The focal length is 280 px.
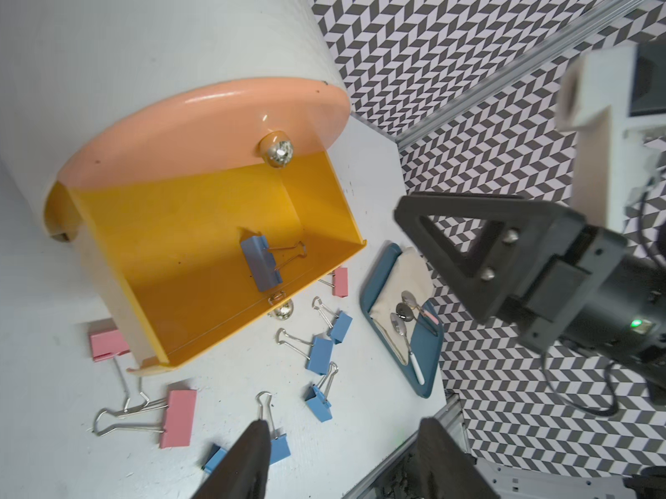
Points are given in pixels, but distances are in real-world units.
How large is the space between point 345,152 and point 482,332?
561 mm

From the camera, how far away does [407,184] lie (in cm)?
87.8

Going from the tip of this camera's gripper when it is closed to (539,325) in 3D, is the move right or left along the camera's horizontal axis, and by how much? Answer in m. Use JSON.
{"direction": "right", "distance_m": 0.105}

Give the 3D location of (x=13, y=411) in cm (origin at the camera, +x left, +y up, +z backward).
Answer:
(25.6, -12.1, -21.5)

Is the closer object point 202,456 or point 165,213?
point 165,213

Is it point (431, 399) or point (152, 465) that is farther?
point (431, 399)

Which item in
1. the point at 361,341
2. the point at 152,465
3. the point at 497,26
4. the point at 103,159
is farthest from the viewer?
the point at 497,26

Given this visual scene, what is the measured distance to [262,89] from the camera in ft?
0.487

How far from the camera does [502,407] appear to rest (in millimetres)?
706

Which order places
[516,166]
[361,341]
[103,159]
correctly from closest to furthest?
[103,159] → [361,341] → [516,166]

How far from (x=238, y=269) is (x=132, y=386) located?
15.3cm

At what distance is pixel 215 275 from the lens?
26.7cm

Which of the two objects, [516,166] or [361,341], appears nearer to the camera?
[361,341]

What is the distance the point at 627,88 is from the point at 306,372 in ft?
1.400

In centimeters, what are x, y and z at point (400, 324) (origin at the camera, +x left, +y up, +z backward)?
(-15.2, -15.9, -62.2)

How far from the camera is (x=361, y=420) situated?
48.5cm

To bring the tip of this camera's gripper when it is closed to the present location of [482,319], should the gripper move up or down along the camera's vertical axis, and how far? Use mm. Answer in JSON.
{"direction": "up", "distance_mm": 19}

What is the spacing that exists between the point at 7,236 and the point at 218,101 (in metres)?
0.255

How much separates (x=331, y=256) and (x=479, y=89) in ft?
2.241

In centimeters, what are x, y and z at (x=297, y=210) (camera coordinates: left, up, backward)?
(4.2, 4.4, -34.8)

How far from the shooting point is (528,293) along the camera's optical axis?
14.4 cm

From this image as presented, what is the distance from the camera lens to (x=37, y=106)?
0.423ft

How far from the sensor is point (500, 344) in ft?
2.346

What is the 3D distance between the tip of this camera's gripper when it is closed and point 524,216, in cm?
13.2

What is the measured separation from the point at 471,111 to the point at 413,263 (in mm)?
419

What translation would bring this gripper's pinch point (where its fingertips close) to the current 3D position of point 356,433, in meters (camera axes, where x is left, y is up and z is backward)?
(-0.041, -0.245, -0.377)

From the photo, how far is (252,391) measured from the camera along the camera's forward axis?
14.08 inches
